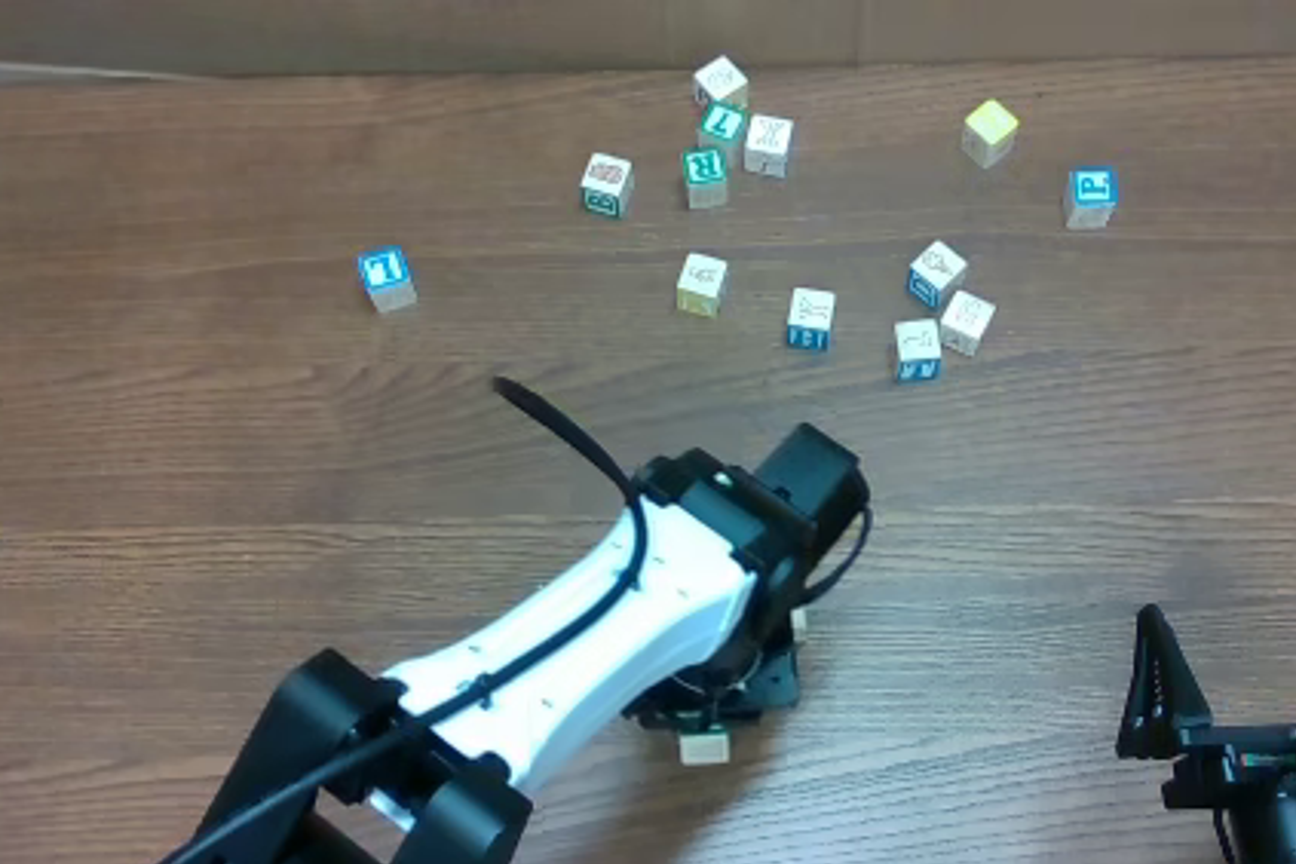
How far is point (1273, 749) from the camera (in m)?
0.684
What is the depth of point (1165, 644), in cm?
71.9
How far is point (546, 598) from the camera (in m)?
0.534
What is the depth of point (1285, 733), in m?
0.689
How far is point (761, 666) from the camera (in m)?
0.786
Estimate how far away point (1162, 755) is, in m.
0.708
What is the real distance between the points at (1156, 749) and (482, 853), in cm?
38.6
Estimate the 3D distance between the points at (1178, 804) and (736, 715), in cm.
24.2
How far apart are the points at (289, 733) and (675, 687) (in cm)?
33.0
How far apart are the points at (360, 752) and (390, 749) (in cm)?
1.7
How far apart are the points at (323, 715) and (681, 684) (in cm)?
31.9
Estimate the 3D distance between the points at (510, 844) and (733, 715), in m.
0.347
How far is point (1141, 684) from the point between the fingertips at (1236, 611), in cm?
6.9
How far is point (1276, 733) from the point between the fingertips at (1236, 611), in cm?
8.6
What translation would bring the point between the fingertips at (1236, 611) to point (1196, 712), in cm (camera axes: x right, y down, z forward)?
-4.3, 4.7, -6.5
